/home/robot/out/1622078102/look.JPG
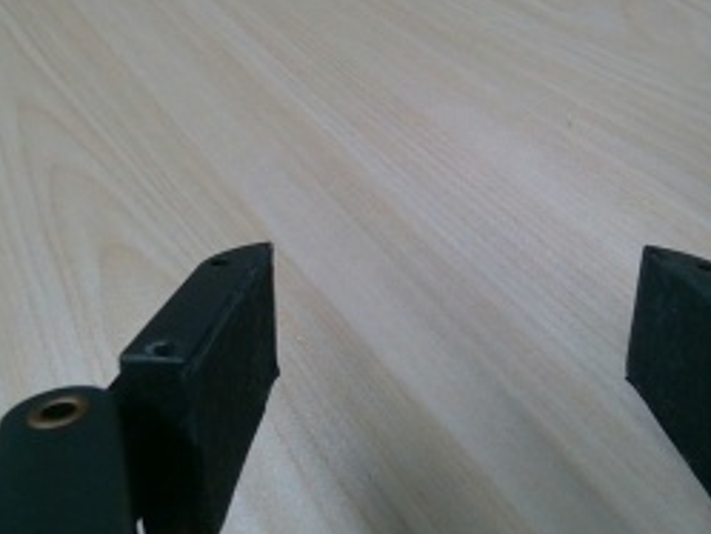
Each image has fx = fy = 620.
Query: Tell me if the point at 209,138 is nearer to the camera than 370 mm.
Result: yes
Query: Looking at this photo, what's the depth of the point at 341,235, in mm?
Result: 163
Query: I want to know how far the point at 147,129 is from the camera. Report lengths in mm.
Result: 201
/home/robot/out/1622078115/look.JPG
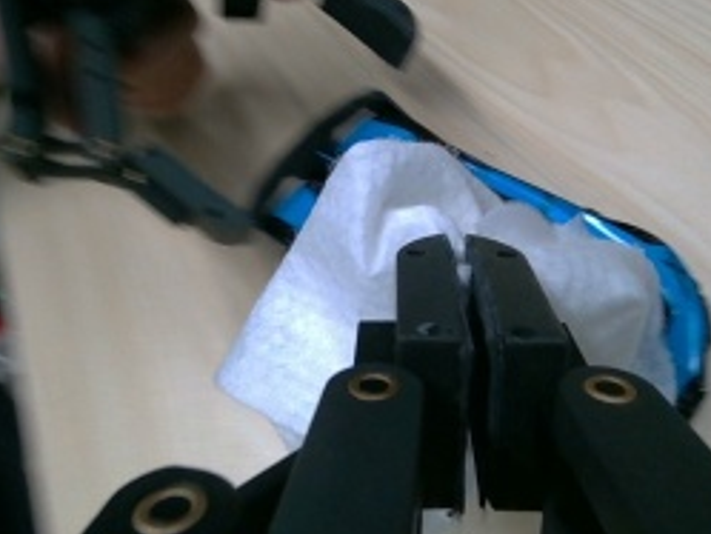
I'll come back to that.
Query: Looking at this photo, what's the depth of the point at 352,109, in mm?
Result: 226
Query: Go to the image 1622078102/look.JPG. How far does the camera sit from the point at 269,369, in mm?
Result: 99
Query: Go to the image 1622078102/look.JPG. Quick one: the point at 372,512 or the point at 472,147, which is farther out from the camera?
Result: point at 472,147
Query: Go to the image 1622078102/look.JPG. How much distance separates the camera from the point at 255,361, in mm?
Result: 90
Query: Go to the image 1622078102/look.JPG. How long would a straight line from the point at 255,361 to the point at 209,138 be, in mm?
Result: 120
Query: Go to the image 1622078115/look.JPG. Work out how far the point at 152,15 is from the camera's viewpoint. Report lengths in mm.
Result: 213
